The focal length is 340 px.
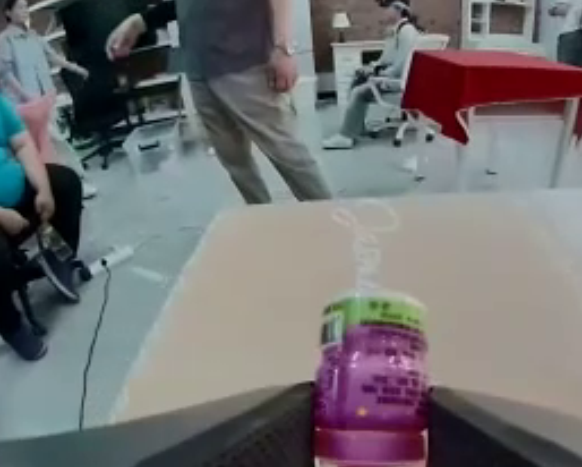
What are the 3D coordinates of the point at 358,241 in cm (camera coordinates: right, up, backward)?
(5.7, -0.7, -29.0)

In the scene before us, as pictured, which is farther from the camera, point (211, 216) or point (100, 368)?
point (211, 216)

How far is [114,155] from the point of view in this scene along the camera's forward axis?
141.37 inches

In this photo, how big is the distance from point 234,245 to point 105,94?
433.6cm

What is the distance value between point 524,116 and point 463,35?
3.636m

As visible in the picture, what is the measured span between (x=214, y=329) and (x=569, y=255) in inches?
11.06

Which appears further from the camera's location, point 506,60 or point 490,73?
point 506,60

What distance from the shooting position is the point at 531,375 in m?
0.153

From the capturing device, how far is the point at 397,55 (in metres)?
2.316

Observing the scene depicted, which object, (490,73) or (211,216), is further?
(211,216)

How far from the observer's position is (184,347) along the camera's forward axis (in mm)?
227

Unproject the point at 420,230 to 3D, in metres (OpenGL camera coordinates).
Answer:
(0.113, 0.003, -0.289)

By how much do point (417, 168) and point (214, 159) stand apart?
5.459ft

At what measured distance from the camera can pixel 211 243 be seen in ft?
1.071

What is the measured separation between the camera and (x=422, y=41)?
2223mm

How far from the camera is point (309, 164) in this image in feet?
4.324

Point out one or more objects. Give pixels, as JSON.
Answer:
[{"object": "bottle", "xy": [370, 386]}]

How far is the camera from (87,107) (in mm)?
3527
